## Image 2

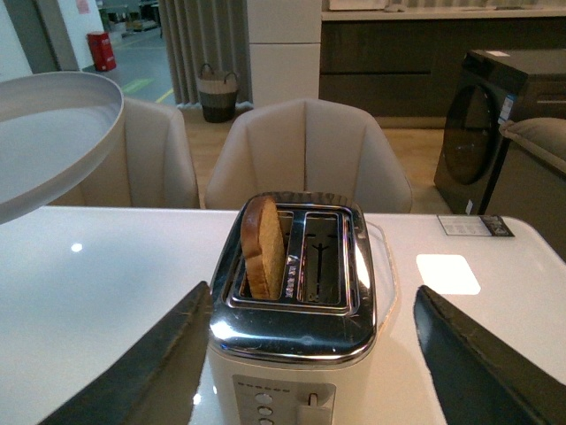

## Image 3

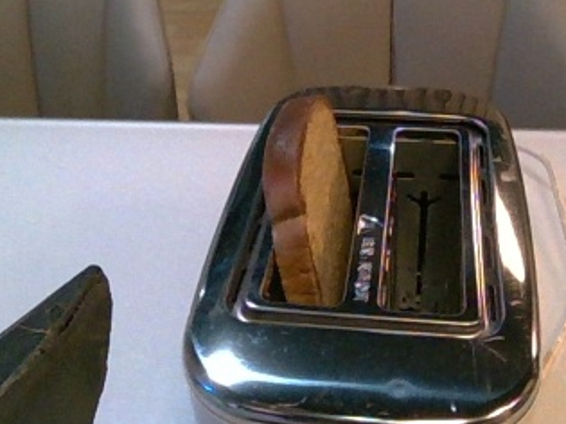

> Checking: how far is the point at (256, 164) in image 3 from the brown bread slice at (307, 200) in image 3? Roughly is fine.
~3 inches.
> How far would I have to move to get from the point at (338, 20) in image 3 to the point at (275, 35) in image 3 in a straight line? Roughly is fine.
~3 inches.
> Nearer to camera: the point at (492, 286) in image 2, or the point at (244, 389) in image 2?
The point at (244, 389) in image 2.
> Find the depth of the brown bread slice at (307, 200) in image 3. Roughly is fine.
~14 inches.
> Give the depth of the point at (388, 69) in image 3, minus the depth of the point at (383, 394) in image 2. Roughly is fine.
20 inches.
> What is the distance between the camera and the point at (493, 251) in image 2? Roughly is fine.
~26 inches.
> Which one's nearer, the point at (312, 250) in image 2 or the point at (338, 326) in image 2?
The point at (338, 326) in image 2.
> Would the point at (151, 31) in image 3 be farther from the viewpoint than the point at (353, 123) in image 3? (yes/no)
Yes.
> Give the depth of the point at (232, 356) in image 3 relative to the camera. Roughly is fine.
~12 inches.
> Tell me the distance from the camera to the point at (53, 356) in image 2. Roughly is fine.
~19 inches.
